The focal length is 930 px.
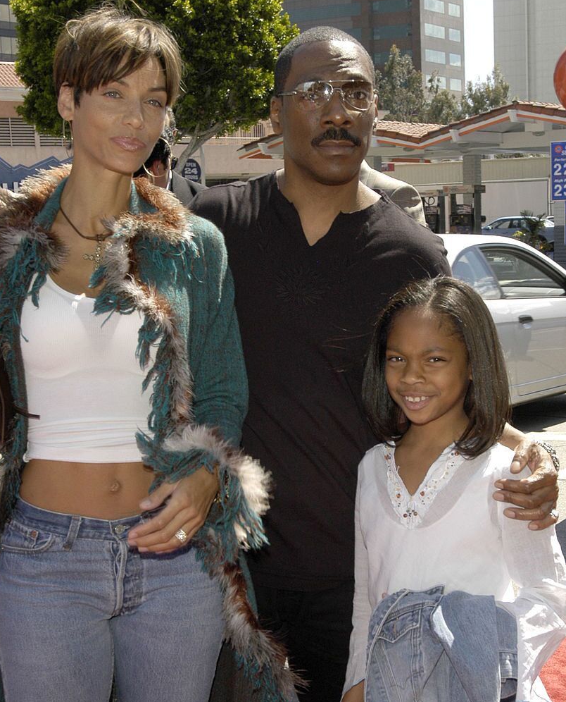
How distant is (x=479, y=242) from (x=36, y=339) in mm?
6093

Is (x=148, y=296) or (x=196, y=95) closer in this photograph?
(x=148, y=296)

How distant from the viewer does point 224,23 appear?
20680mm

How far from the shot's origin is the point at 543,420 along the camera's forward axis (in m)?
9.12

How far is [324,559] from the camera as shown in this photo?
8.06 feet

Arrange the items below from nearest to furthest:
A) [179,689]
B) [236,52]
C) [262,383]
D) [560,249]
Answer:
1. [179,689]
2. [262,383]
3. [236,52]
4. [560,249]

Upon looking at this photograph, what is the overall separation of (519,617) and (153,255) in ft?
3.82

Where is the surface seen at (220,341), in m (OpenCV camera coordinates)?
(-0.15, -0.02, 2.29)

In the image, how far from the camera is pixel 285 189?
268 cm

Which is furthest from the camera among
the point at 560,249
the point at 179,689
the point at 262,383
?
the point at 560,249

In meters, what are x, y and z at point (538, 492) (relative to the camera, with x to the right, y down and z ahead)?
(0.56, 0.31, 2.06)

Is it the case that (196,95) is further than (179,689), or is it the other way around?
(196,95)

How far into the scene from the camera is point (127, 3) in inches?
99.8

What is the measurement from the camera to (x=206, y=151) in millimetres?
39050

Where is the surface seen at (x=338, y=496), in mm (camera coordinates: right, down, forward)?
(145, 382, 2452)

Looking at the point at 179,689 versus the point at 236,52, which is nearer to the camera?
the point at 179,689

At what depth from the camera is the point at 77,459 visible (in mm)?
2077

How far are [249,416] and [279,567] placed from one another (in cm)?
41

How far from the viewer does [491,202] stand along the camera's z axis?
2061 inches

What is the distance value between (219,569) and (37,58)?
67.4 ft

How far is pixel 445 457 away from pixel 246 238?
2.65 feet

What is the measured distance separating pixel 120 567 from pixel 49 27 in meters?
20.4

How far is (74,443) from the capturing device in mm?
2087
